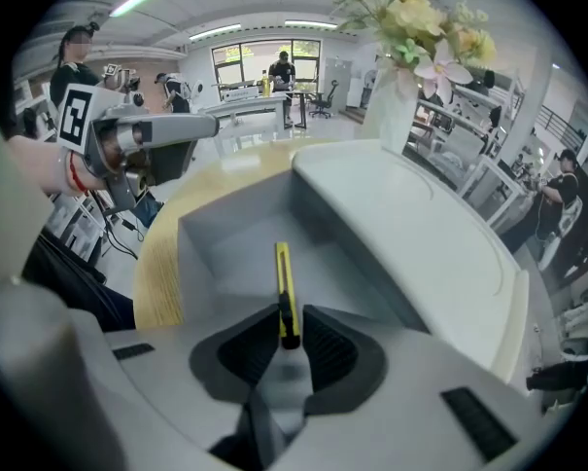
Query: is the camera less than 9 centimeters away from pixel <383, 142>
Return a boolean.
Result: False
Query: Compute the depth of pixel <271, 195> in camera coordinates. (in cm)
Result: 16.7 centimeters.
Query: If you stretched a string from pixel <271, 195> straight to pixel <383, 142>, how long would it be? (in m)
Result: roughly 0.174 meters
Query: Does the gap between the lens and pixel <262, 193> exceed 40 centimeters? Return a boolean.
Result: False
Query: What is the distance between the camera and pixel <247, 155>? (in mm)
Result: I'd say 331 millimeters.
